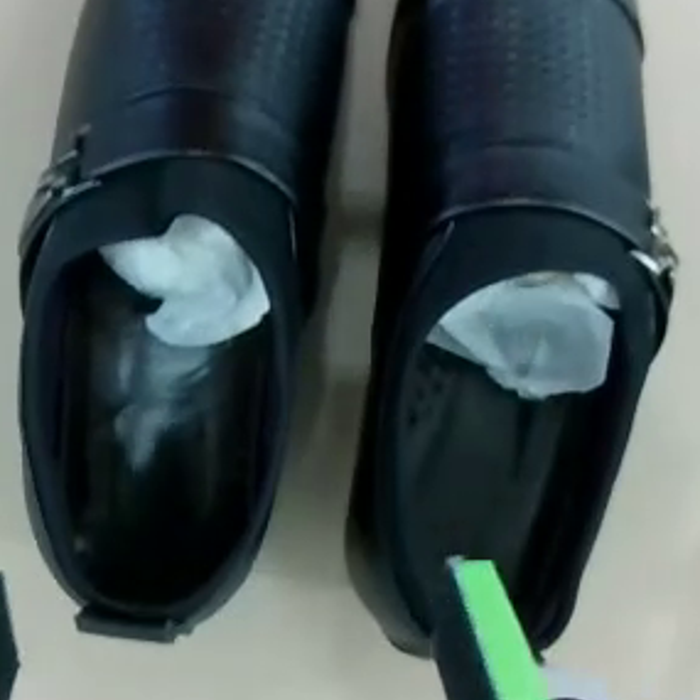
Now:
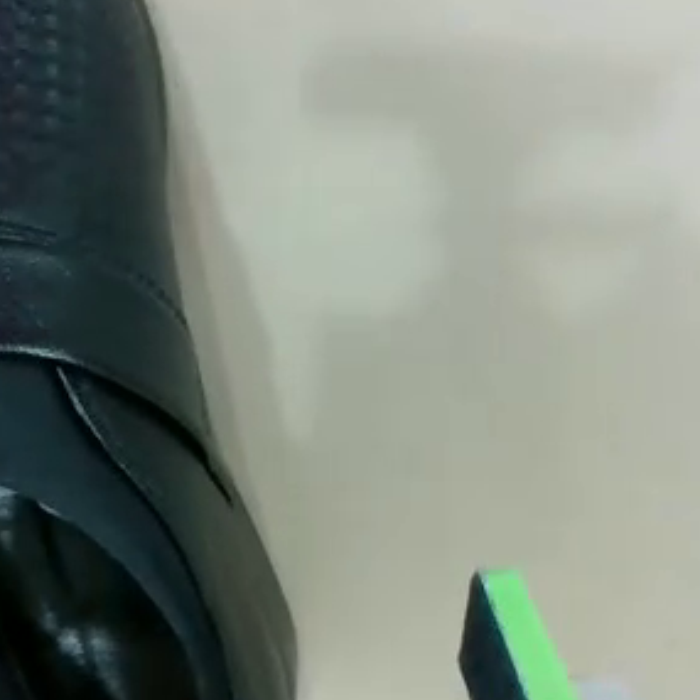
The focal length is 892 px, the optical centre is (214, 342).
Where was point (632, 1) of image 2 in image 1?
out of view
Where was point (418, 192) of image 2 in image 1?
out of view
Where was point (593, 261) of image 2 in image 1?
out of view
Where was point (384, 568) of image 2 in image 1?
out of view
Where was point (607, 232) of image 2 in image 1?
out of view
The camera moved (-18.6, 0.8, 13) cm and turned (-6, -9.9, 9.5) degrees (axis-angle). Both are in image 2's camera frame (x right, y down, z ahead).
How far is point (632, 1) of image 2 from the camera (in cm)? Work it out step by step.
Match in image 1: out of view, so can't triangulate
Depth by eye: about 18.3 cm
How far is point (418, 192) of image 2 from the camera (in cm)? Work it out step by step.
Match in image 1: out of view, so can't triangulate
Depth by eye: about 20.2 cm
